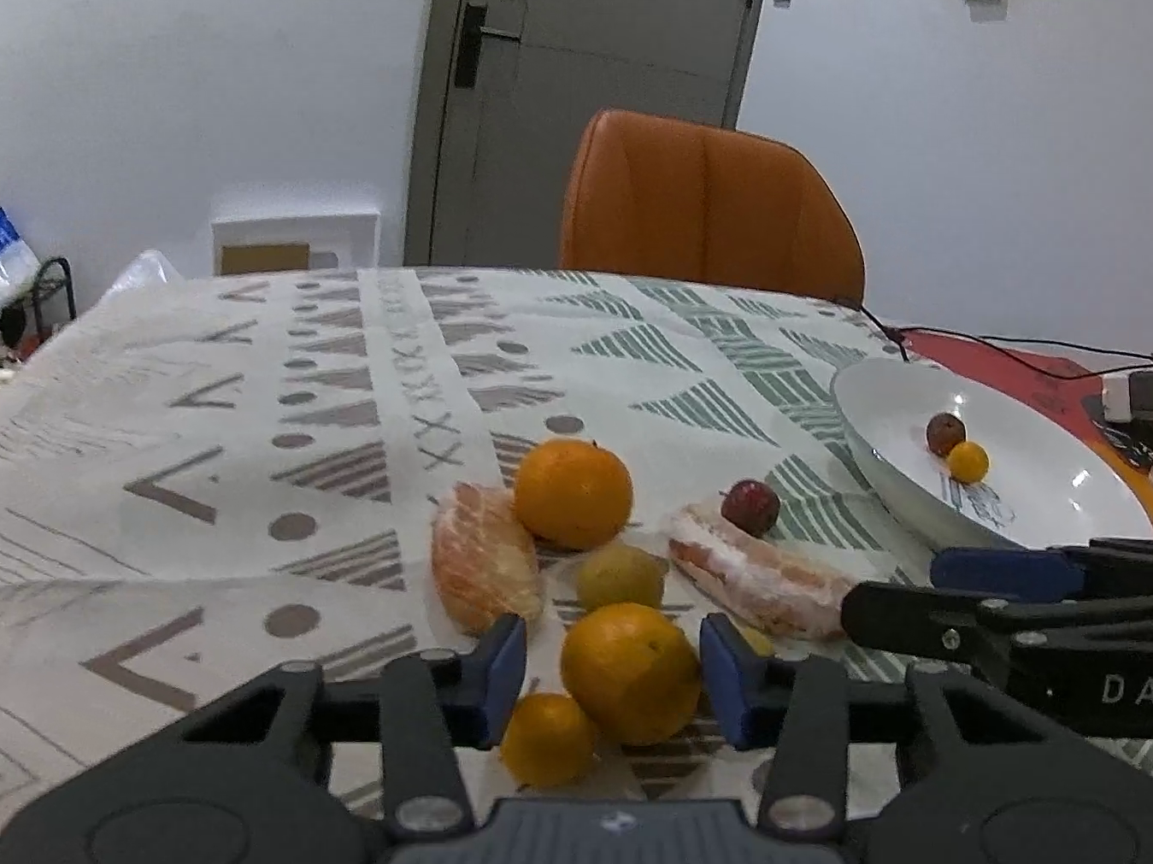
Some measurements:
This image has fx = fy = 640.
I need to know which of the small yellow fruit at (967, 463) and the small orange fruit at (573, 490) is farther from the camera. Comparing the small yellow fruit at (967, 463) with the small orange fruit at (573, 490), the object at greater depth is the small yellow fruit.
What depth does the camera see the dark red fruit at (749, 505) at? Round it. In this image, the depth of the dark red fruit at (749, 505) is roughly 10 in.
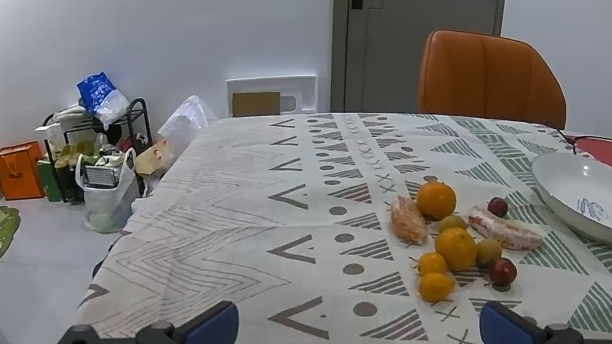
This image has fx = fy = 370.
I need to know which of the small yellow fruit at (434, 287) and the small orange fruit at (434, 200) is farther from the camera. Comparing the small yellow fruit at (434, 287) with the small orange fruit at (434, 200), the object at greater depth is the small orange fruit.
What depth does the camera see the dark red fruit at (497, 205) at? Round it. In this image, the depth of the dark red fruit at (497, 205) is roughly 15 in.
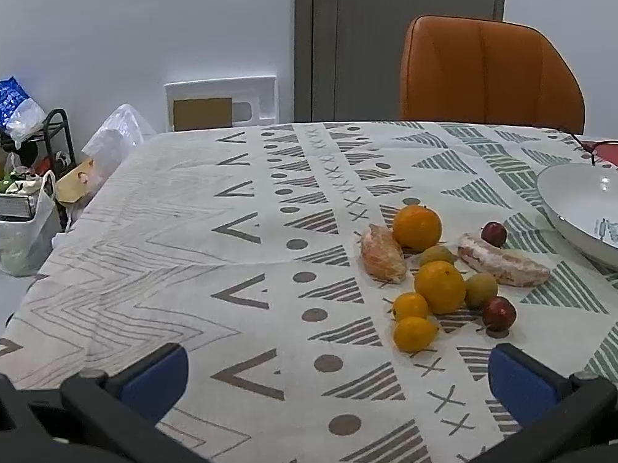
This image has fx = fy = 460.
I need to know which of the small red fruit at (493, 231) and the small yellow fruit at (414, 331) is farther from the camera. Comparing the small red fruit at (493, 231) with the small yellow fruit at (414, 331), the object at greater depth is the small red fruit.
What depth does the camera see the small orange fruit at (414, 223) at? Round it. In this image, the depth of the small orange fruit at (414, 223) is roughly 15 in.
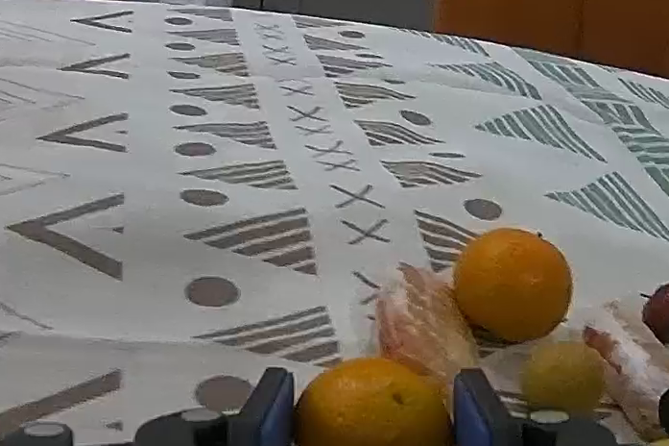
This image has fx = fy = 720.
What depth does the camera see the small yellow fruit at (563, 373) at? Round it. In this image, the depth of the small yellow fruit at (563, 373) is roughly 8 in.
